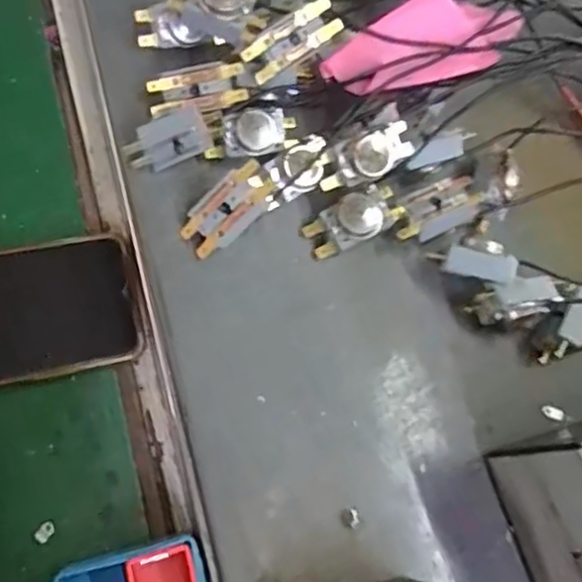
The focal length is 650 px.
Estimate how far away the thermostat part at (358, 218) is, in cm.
38.4
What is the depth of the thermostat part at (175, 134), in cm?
37.6
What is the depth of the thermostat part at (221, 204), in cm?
36.6
